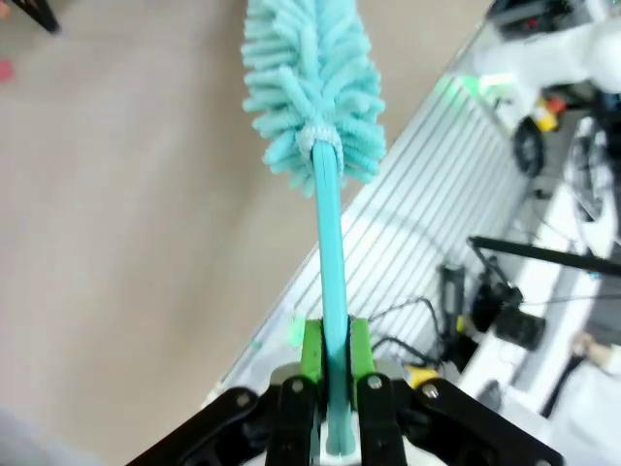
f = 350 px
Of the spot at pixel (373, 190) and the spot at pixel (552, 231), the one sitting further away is the spot at pixel (552, 231).
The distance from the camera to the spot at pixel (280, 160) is 155 mm.
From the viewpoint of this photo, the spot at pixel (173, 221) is 345 mm away.
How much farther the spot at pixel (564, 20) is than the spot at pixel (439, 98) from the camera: 658 mm.
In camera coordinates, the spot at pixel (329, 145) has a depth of 143 mm.
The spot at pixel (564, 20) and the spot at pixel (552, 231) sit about 1531 mm from each other.
